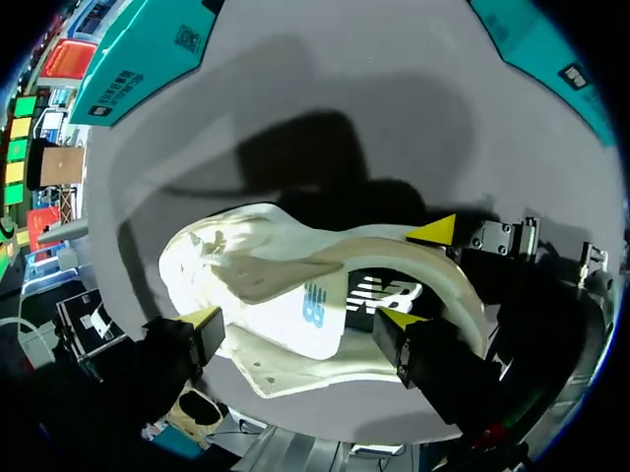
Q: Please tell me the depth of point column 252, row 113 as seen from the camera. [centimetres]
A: approximately 18.4 centimetres
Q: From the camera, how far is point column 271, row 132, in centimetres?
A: approximately 18.2 centimetres
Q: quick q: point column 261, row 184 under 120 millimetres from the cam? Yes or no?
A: no
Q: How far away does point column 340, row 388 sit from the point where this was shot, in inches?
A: approximately 8.3 inches
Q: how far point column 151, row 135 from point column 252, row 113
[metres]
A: approximately 0.206 metres
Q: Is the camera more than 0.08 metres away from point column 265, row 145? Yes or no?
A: yes
